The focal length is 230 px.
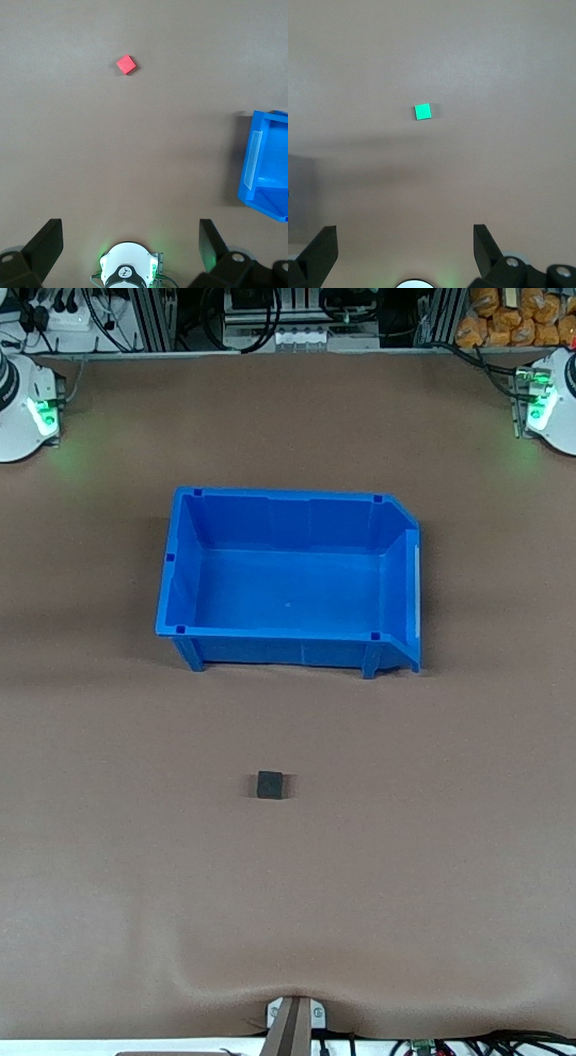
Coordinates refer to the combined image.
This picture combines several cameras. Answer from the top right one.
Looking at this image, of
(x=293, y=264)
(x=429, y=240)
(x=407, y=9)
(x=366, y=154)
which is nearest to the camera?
(x=293, y=264)

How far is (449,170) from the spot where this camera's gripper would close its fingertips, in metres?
0.465

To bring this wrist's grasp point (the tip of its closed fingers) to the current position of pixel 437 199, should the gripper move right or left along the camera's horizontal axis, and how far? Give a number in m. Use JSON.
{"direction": "right", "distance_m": 0.034}

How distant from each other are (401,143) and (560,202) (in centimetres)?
45.8

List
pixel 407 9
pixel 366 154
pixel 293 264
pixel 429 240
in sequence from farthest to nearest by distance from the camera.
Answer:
pixel 429 240
pixel 366 154
pixel 407 9
pixel 293 264

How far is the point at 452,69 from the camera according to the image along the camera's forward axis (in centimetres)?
57.1

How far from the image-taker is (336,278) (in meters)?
0.695

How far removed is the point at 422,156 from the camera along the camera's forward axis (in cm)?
61.6

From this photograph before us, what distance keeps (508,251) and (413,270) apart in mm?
286

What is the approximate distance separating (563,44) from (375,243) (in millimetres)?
718

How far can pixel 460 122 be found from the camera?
1.959ft

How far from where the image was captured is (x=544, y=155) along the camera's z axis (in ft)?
2.009

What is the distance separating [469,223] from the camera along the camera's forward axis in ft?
2.143

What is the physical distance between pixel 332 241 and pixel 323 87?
20.99 inches

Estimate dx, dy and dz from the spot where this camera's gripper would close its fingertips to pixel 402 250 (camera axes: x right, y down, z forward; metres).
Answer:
(-0.067, 0.252, 0.511)

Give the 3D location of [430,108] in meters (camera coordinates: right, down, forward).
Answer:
(-0.004, -0.090, 0.587)

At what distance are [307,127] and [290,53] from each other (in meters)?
0.189

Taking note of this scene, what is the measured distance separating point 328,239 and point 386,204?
1.734 feet

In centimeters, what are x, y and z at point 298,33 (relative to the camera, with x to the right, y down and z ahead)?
(-33.0, -27.4, 55.5)

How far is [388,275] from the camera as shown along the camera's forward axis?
2.270 ft

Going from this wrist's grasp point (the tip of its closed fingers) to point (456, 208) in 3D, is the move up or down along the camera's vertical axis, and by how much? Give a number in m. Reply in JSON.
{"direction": "down", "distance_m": 0.118}

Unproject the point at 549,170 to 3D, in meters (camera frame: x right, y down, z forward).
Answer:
(0.308, 0.069, 0.620)

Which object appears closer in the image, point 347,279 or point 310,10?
point 310,10

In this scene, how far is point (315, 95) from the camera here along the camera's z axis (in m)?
0.585

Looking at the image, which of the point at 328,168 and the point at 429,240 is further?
the point at 429,240

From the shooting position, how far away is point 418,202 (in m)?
0.642
